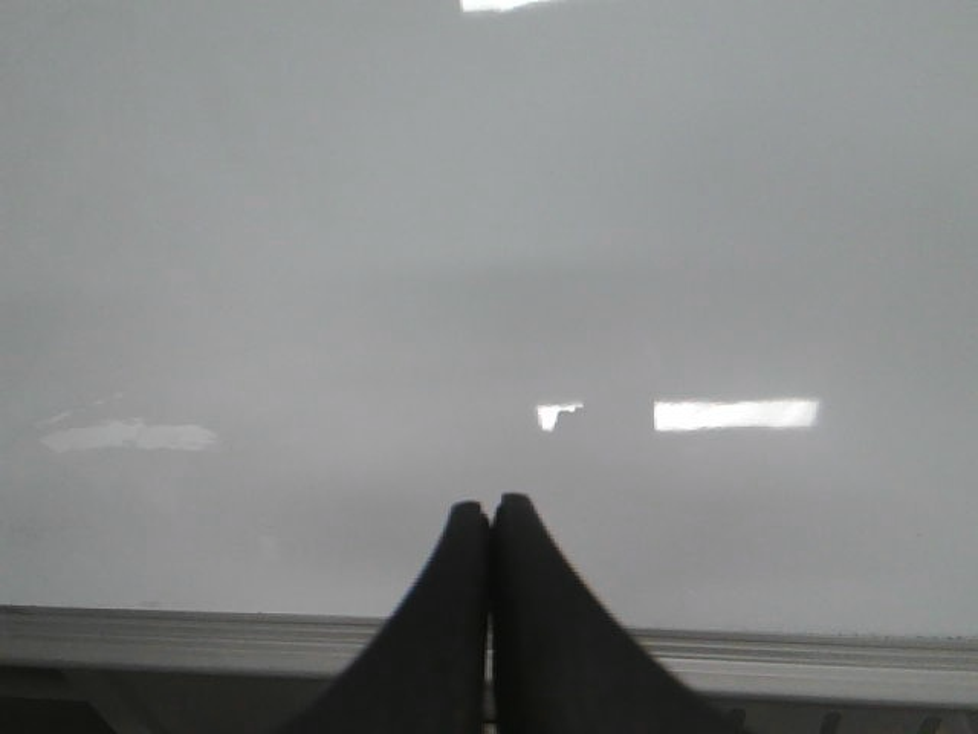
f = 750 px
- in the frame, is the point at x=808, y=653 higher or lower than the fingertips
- Lower
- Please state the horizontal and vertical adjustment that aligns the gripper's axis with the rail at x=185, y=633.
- Left: 0.107 m, down: 0.114 m
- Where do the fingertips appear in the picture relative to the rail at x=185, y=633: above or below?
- Above
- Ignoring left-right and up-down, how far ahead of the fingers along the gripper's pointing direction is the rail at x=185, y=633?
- 0.115 m
